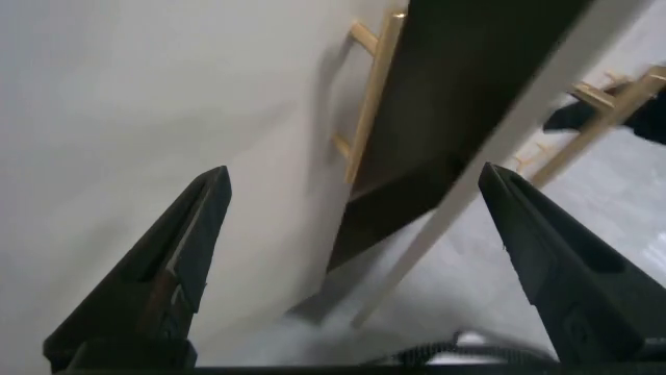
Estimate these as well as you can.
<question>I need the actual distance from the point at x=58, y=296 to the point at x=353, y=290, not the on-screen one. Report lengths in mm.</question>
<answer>Straight line: 566mm.</answer>
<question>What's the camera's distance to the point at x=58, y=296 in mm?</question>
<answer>Estimated at 246mm.</answer>
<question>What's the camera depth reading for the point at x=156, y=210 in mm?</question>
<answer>Estimated at 236mm.</answer>
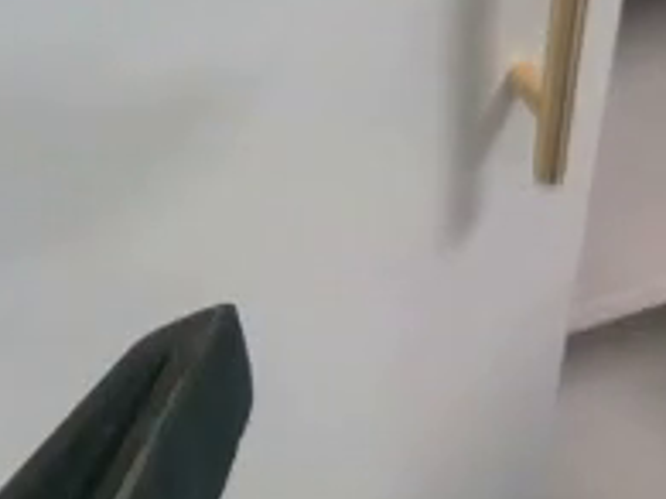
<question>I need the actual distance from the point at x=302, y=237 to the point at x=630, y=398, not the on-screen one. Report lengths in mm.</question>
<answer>Straight line: 468mm.</answer>
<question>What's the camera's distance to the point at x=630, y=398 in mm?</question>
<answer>Estimated at 789mm.</answer>
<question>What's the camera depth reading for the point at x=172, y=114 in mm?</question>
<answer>Estimated at 345mm.</answer>
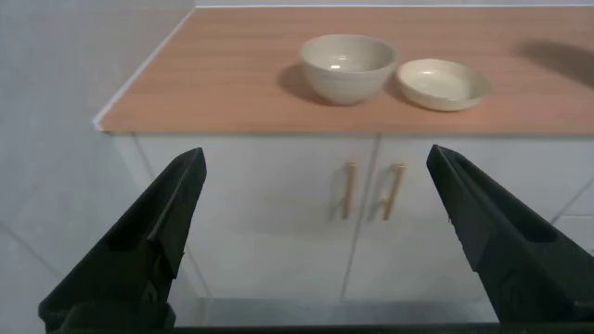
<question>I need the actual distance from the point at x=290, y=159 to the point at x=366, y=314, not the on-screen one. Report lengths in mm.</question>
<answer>Straight line: 652mm.</answer>
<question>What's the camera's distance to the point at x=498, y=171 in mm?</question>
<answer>Estimated at 454mm.</answer>
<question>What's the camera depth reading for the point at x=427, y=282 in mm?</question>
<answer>Estimated at 711mm.</answer>
